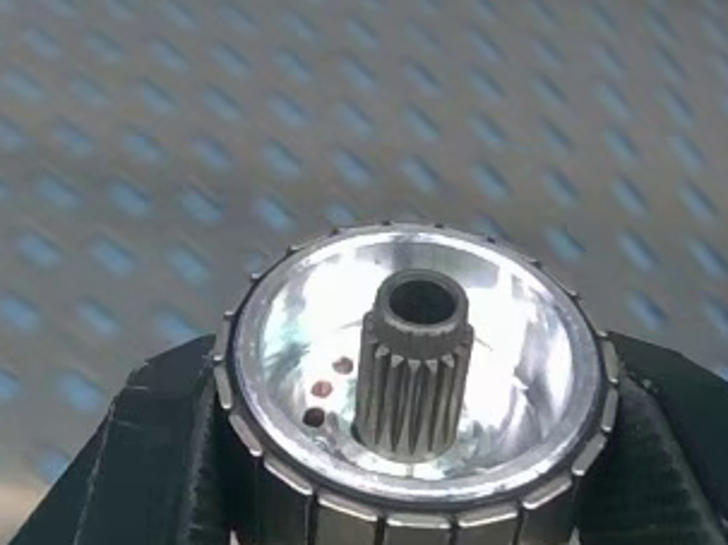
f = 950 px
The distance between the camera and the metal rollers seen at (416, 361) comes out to 7.9 centimeters.
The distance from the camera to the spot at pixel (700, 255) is 23.7 centimeters.
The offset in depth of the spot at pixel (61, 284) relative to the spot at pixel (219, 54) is -4.9 centimeters.
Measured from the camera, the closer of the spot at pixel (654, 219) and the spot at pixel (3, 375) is the spot at pixel (3, 375).
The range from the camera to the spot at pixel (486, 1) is 28.5 centimeters.
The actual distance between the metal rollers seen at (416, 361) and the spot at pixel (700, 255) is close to 17.6 centimeters.
